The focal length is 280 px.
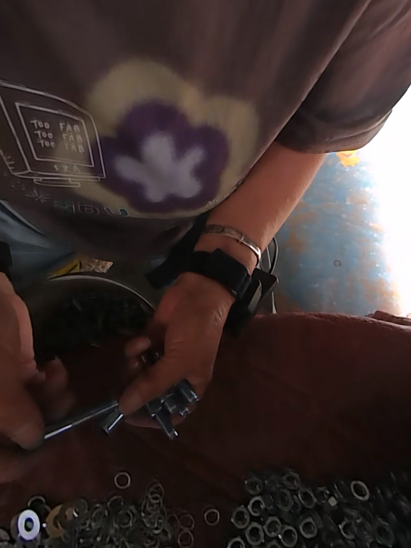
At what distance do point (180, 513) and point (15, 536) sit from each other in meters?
0.14

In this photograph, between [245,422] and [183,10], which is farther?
[245,422]

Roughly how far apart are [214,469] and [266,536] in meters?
0.07

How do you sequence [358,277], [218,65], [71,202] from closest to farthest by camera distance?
[218,65], [71,202], [358,277]

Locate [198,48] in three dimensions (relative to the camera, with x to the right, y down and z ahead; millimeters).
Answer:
(-4, -117, 145)

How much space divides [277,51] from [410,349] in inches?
11.05

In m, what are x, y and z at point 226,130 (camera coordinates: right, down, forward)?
(0.014, -0.097, 0.189)

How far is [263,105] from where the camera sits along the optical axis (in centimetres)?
18.1

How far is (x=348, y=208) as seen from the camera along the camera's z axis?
848mm

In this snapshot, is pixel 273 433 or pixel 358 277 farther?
pixel 358 277

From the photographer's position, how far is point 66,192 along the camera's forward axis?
0.699 feet

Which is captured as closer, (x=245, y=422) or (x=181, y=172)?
(x=181, y=172)

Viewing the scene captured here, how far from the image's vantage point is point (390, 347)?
27.8cm

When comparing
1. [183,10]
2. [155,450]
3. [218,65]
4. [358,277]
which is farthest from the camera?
[358,277]

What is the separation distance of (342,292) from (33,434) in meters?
0.82

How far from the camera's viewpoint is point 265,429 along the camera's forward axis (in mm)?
258

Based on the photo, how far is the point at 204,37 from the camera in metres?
0.14

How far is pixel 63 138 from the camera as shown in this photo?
0.18 metres

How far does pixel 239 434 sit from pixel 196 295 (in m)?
0.14

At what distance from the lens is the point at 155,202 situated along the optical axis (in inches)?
8.84

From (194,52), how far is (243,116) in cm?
5.1

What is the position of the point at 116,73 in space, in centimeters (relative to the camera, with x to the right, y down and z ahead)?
(-4.7, -10.6, 14.8)

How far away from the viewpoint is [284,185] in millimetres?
252
